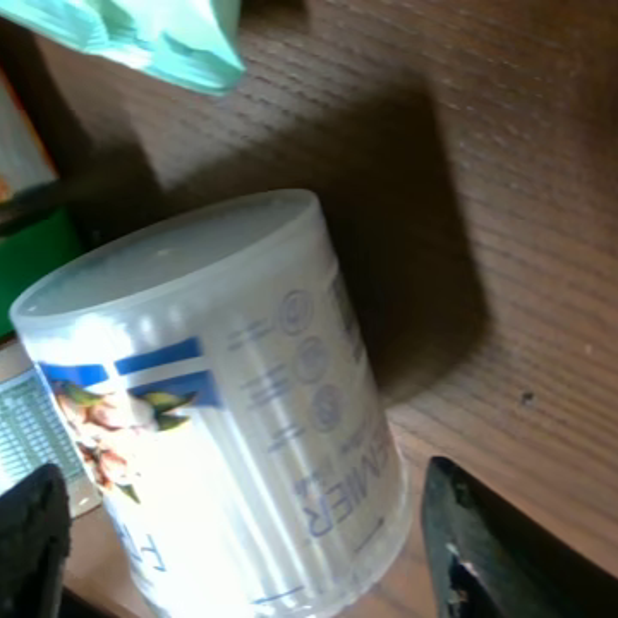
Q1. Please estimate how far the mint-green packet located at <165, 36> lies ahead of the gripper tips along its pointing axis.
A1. ~6.8 cm.

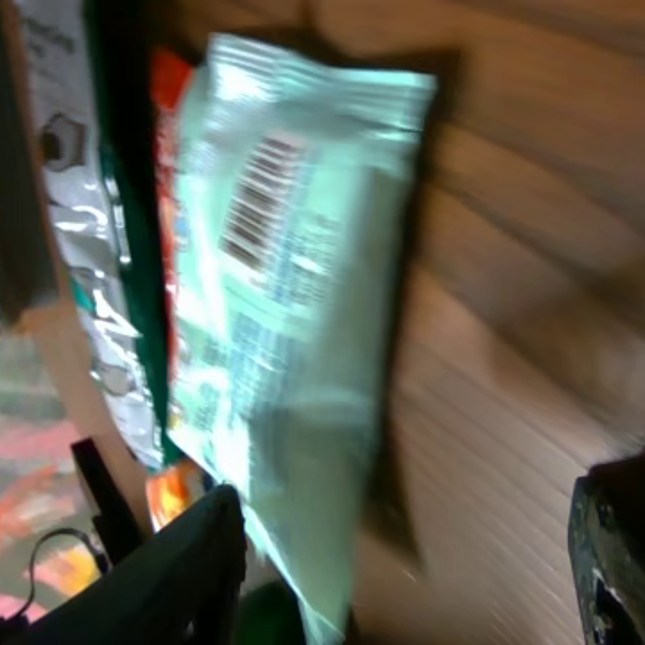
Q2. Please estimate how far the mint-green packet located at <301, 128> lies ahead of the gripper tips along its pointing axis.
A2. ~3.5 cm.

